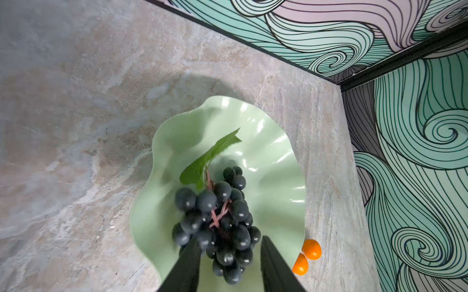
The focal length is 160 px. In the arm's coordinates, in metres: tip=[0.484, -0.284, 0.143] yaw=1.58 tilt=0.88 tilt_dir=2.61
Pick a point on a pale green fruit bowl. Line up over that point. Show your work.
Pale green fruit bowl: at (190, 132)
Spot straight below the gripper: (195, 229)
Gap right in the picture ≈ 0.001 m
Gap up in the picture ≈ 0.090 m
Picture right, in the arm's axes = (cos(yaw), sin(yaw)) = (cos(1.58), sin(1.58)) = (-0.009, 1.000)
Picture up, in the arm's axes = (-sin(yaw), cos(yaw)) = (-1.000, -0.009)
Move = gap right × picture right + gap up × picture up = 0.001 × (-0.009, 1.000) + 0.090 × (-1.000, -0.009) = (-0.090, 0.000) m
New position = tip + move = (0.484, -0.284) + (-0.090, 0.000) = (0.394, -0.284) m
Length of the move = √((-0.090)² + 0.000²) = 0.090 m
Already lined up (within 0.02 m)? 0.090 ≥ 0.02, so no
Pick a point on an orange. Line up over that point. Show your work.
Orange: at (311, 247)
Spot straight below the gripper: (195, 229)
Gap right in the picture ≈ 0.248 m
Gap up in the picture ≈ -0.062 m
Picture right, in the arm's axes = (cos(yaw), sin(yaw)) = (cos(1.58), sin(1.58)) = (-0.009, 1.000)
Picture up, in the arm's axes = (-sin(yaw), cos(yaw)) = (-1.000, -0.009)
Move = gap right × picture right + gap up × picture up = 0.248 × (-0.009, 1.000) + (-0.062) × (-1.000, -0.009) = (0.060, 0.249) m
New position = tip + move = (0.484, -0.284) + (0.060, 0.249) = (0.544, -0.035) m
Length of the move = √(0.060² + 0.249²) = 0.256 m
Already lined up (within 0.02 m)? 0.256 ≥ 0.02, so no
